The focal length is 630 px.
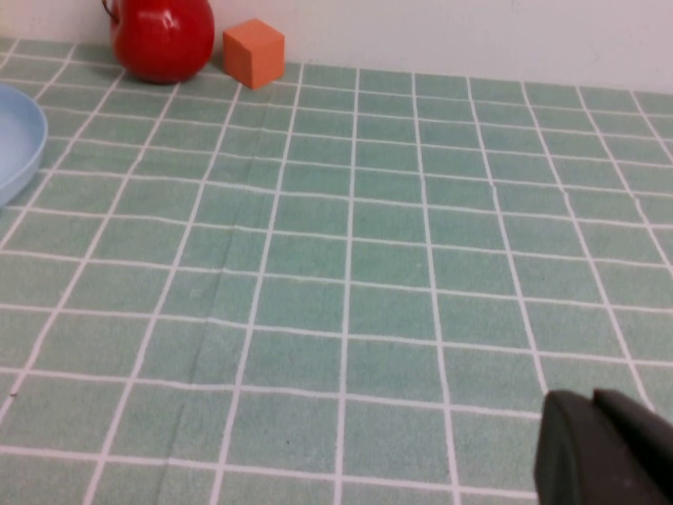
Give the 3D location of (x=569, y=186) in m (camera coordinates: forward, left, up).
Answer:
(0.469, -0.177, 0.054)

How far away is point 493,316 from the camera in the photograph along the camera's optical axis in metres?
0.356

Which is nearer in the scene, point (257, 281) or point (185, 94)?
point (257, 281)

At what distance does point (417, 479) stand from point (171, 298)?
0.521ft

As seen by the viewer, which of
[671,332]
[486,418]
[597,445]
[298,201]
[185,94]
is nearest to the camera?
[597,445]

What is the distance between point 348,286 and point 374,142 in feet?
0.563

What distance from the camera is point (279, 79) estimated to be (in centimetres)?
56.3

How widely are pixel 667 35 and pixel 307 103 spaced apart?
332 mm

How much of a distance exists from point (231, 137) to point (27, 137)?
139mm

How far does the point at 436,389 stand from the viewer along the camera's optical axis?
0.312m

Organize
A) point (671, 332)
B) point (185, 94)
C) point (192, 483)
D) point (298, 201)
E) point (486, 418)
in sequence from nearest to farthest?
1. point (192, 483)
2. point (486, 418)
3. point (671, 332)
4. point (298, 201)
5. point (185, 94)

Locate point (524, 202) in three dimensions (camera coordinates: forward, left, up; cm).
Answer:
(44.9, -13.8, 4.0)

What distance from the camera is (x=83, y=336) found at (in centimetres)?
31.7

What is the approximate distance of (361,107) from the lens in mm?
537

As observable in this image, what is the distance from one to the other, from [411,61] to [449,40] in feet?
0.124

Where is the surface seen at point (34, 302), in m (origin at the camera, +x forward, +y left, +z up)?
(0.332, 0.152, -0.022)

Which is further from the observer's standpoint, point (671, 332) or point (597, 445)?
point (671, 332)

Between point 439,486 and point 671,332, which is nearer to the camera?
point 439,486

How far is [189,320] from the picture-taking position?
1.087 feet

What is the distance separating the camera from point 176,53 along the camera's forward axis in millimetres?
502

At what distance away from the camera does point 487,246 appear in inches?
15.94

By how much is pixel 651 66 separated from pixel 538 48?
4.30 inches

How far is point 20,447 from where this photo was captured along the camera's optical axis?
0.267 m
